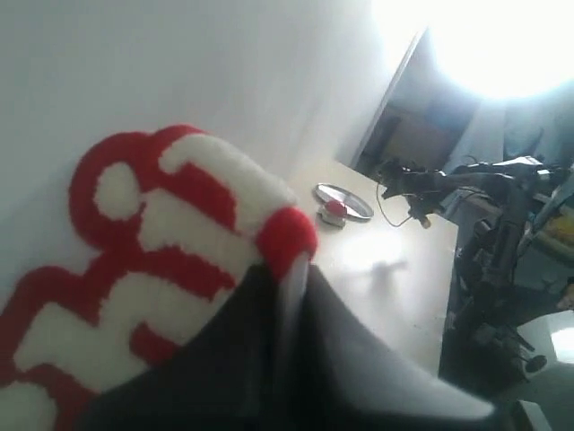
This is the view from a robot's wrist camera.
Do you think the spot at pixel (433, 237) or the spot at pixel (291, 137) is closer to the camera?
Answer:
The spot at pixel (291, 137).
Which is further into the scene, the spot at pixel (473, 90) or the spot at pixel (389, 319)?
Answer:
The spot at pixel (473, 90).
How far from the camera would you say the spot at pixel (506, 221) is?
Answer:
Approx. 1.44 meters.
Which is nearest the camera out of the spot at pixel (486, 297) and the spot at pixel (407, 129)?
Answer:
The spot at pixel (486, 297).
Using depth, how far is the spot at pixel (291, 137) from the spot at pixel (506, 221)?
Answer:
Approx. 0.75 meters.
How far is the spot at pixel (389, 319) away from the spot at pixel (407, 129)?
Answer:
Approx. 3.13 meters.
